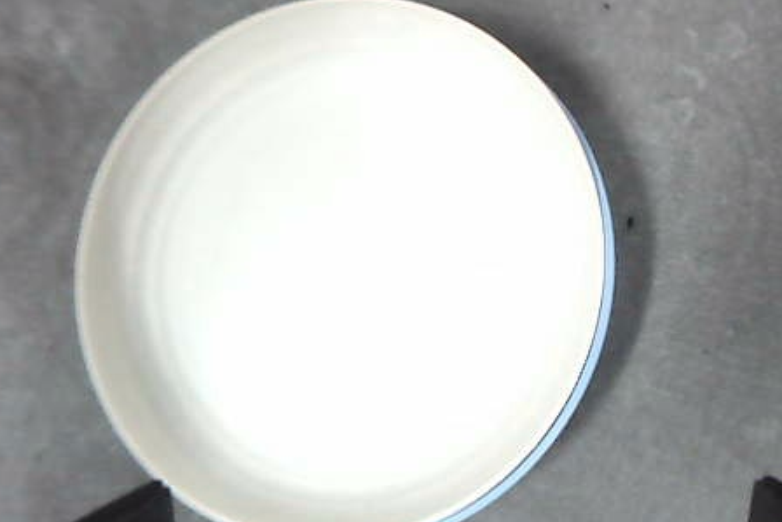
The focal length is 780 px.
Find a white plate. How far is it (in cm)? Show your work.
Location: (344, 269)
Edge pixels: (147, 469), (537, 79)
Size in the image = √((537 - 147)² + (469 - 79)²) = 552 px
Physical size ≈ 20.7 cm
Depth = focal length × physical size / size in the image = 780 × 20.7 / 552 = 29.2 cm
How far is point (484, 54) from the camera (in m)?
0.291
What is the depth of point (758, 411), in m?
0.269
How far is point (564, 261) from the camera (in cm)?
28.4
